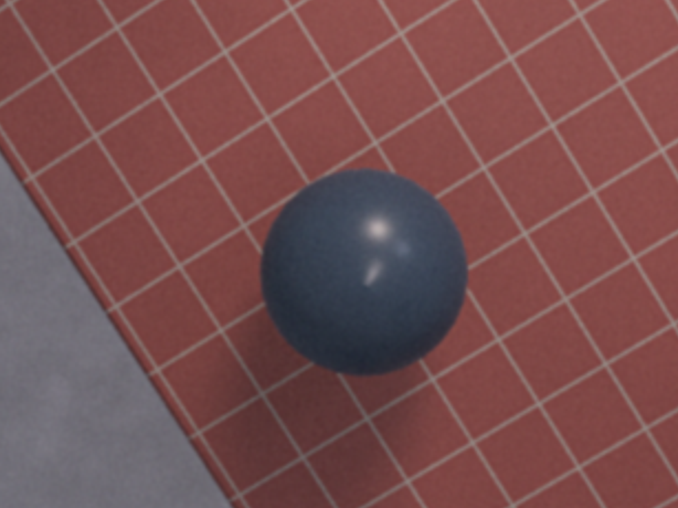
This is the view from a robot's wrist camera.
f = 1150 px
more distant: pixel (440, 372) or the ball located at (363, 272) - Pixel (440, 372).
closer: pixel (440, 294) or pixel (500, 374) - Pixel (440, 294).
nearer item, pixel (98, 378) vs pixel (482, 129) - Pixel (482, 129).
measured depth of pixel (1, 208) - 1.098 m.
